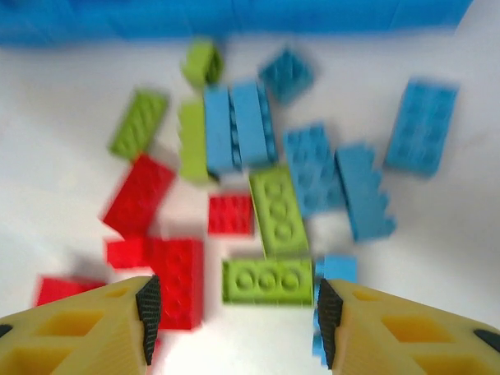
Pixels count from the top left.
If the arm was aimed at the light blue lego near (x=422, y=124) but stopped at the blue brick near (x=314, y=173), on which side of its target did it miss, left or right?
left

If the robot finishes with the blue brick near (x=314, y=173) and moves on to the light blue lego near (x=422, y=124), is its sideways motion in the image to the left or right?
right

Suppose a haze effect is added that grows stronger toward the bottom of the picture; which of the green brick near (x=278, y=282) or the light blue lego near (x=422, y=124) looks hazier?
the green brick

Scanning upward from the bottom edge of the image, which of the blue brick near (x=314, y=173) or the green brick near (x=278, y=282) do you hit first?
the green brick

